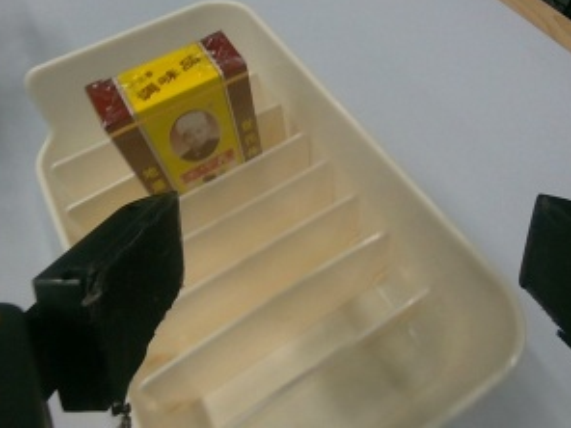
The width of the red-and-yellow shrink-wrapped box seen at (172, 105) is 5.6 centimetres.
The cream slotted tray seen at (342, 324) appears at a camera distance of 23.4 centimetres.
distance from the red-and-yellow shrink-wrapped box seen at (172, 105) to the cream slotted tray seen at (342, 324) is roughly 14.8 centimetres
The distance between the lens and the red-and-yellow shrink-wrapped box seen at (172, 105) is 15.8 centimetres.
